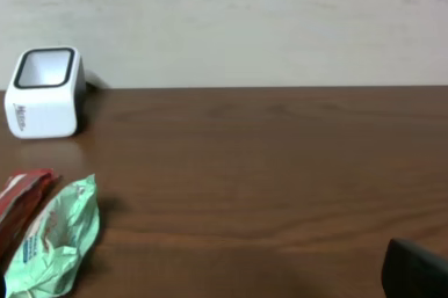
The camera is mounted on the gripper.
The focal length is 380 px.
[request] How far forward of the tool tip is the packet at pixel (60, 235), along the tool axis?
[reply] ~160 mm
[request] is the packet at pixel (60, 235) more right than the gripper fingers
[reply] No
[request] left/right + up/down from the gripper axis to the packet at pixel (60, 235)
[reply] Left by 96 mm, then down by 113 mm
